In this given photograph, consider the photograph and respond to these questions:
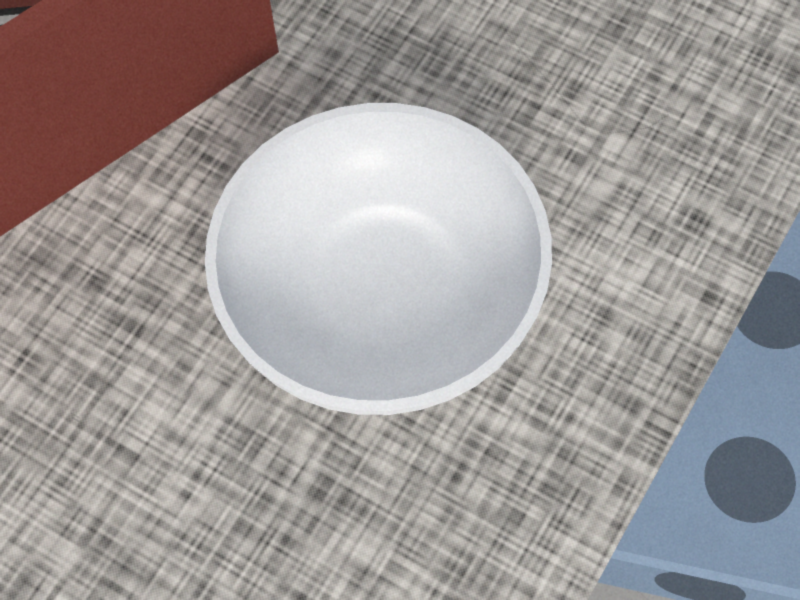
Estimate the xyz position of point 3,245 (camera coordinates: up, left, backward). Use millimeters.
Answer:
(16, 119, -464)

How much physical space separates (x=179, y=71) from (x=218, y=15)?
21 millimetres

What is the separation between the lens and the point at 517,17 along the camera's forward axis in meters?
0.49

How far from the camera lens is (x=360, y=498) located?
426 millimetres

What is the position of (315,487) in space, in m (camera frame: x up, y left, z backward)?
(-0.052, 0.023, -0.428)

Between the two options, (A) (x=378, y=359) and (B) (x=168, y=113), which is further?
(B) (x=168, y=113)

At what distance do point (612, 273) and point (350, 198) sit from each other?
0.08 metres

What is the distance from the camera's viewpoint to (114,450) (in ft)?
1.43

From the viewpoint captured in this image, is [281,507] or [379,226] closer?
[281,507]

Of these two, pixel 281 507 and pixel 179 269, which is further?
pixel 179 269

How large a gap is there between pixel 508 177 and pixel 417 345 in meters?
0.06

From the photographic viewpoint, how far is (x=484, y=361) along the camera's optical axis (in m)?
0.43

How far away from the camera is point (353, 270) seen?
0.45m

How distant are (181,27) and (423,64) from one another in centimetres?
8.1

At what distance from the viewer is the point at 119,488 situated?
1.409 feet

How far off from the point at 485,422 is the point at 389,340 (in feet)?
0.12

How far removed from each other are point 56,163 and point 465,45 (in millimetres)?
133

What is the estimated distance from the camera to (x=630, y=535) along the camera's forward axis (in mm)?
419

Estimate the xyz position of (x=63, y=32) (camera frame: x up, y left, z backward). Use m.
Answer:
(0.072, 0.090, -0.415)

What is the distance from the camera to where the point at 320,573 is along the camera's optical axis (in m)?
0.42

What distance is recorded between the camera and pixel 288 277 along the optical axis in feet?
1.48
